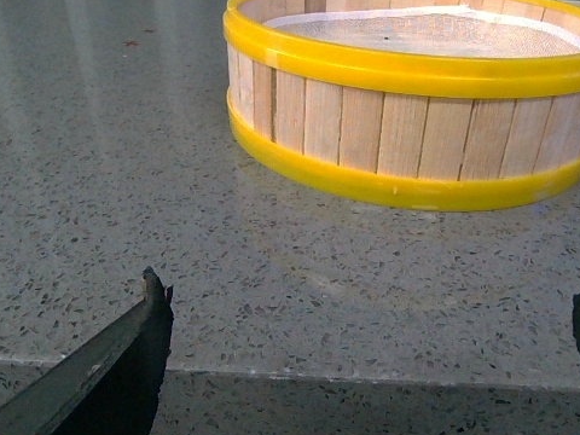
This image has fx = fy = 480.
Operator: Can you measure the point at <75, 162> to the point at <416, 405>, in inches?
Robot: 7.8 inches
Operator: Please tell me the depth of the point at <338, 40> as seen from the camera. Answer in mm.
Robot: 344 millimeters
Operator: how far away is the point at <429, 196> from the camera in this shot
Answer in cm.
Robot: 20.5 centimeters
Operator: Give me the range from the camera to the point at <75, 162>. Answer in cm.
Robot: 24.7 centimeters
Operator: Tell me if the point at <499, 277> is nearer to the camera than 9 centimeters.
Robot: no
